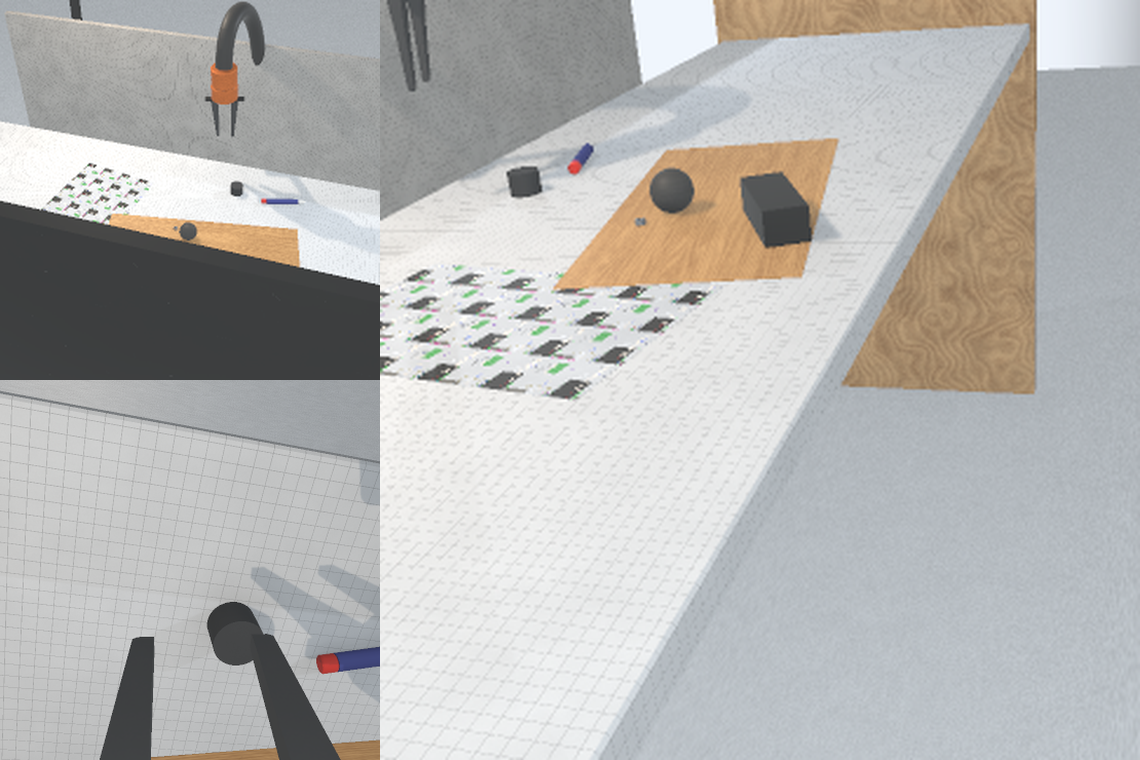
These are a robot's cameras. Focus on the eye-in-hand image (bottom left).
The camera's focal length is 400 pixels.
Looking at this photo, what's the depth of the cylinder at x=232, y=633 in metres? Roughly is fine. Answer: around 0.26 m
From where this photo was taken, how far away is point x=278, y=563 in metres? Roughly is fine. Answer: around 0.27 m
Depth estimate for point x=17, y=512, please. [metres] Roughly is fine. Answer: around 0.23 m
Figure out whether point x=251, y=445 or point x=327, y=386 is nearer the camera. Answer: point x=251, y=445
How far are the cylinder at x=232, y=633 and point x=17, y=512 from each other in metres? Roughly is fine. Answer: around 0.15 m
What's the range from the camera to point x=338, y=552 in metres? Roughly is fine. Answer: around 0.27 m
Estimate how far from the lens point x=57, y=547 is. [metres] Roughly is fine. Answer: around 0.24 m
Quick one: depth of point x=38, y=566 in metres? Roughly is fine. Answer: around 0.25 m
